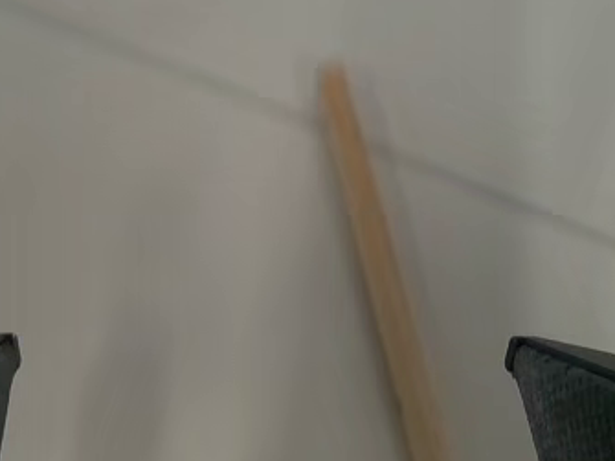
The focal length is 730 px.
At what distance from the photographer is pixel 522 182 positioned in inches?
8.20

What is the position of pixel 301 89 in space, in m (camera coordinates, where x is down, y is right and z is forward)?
(-0.037, -0.002, 0.203)

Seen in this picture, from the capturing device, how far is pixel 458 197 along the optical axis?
0.657 ft

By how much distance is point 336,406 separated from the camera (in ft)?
0.542

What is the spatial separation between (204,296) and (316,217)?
0.036 m

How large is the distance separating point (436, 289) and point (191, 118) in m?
0.075

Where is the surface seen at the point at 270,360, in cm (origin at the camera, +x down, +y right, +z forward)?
(3.0, -0.9, 16.6)

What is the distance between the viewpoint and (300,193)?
0.188 metres

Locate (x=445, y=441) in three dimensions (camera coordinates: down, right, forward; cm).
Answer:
(4.8, 3.1, 16.8)

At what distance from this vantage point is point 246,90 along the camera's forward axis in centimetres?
19.8

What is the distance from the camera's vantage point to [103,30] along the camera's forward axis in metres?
0.195

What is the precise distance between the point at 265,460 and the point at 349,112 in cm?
9.6

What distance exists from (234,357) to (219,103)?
0.069m

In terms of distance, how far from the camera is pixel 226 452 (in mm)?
153

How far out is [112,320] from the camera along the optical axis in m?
0.159

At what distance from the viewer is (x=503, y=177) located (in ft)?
0.680

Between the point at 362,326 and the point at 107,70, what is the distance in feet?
0.303

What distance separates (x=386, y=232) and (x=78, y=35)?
95 millimetres

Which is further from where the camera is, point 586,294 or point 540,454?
point 586,294
